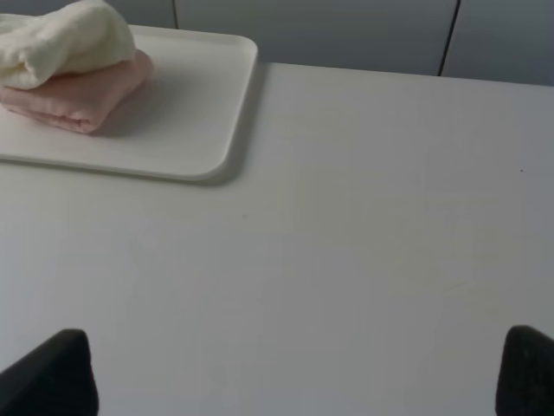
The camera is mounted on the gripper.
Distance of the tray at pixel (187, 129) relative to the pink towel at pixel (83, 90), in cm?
10.9 centimeters.

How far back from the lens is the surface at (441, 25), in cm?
62.6 centimeters.

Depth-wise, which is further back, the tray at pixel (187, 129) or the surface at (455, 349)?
The tray at pixel (187, 129).

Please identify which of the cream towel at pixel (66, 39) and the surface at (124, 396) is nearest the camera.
The surface at (124, 396).

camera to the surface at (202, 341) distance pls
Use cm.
39.9 centimeters.

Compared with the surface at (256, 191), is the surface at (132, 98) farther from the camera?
Yes.

